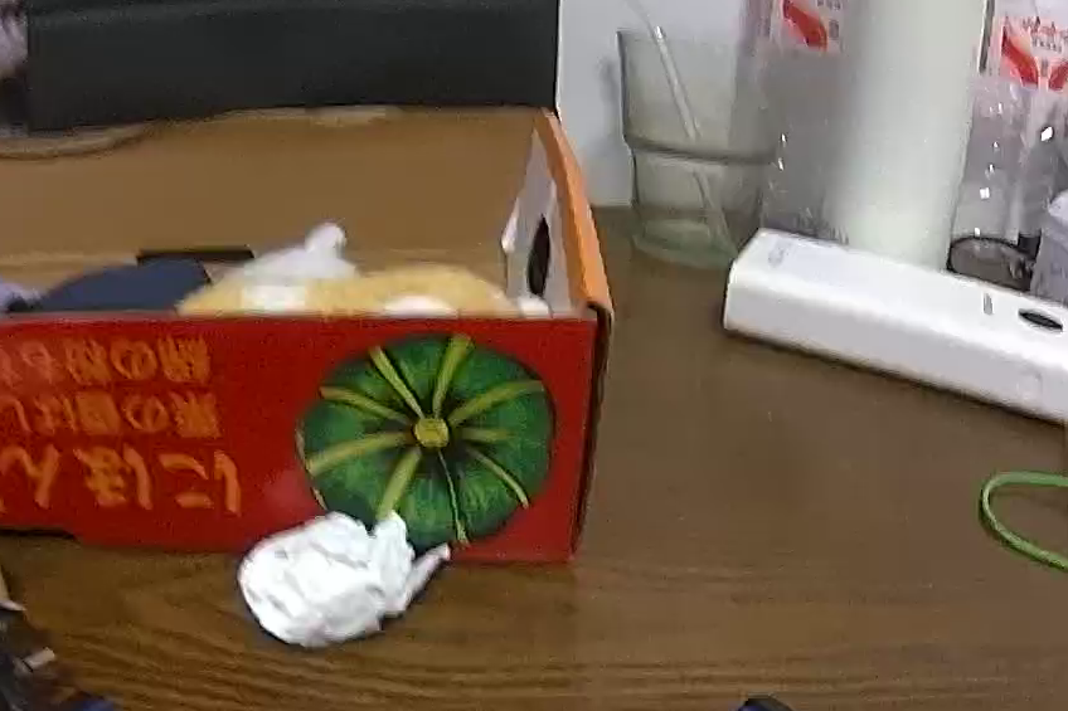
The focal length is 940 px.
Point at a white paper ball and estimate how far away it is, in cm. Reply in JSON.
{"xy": [333, 575], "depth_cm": 21.3}
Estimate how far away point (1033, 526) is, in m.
0.251
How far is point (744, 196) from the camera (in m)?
0.408
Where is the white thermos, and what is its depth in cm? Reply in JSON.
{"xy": [912, 40], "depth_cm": 32.4}
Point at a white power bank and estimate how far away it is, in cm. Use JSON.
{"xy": [906, 324], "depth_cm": 32.0}
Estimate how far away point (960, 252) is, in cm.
45.8
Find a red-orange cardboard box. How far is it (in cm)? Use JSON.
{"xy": [125, 431], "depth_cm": 22.1}
